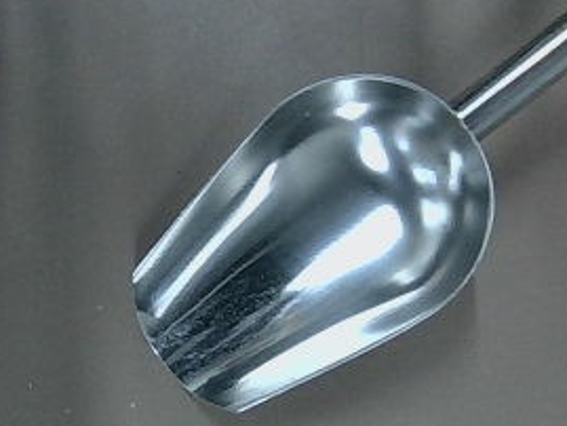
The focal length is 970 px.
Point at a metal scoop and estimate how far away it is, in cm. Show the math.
Pixel: (338, 230)
Edge pixels: (374, 76), (474, 266)
Apparent size = sqrt((474 - 374)**2 + (266 - 76)**2) = 215 px
Physical size ~ 8.0 cm
Distance = focal length * physical size / apparent size = 970 * 8.0 / 215 = 36.1 cm
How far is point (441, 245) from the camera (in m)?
0.372
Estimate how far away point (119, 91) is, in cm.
41.2
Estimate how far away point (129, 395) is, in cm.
40.3
